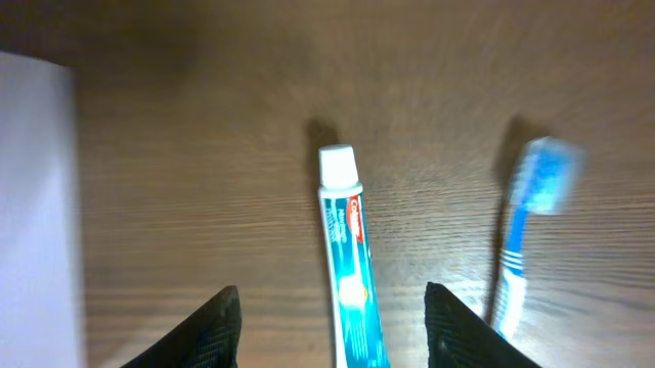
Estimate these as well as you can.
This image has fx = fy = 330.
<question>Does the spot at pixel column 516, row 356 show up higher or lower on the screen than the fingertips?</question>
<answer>Lower</answer>
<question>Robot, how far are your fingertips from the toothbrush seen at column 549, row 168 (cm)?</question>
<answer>14.0</answer>
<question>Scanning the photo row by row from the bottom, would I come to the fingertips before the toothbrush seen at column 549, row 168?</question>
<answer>Yes</answer>
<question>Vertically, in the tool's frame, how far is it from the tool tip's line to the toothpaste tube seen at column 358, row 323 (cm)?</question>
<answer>down by 7.3</answer>
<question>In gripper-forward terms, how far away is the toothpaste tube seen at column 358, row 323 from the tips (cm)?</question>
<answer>6.0</answer>
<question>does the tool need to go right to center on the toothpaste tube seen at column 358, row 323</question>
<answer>Yes</answer>
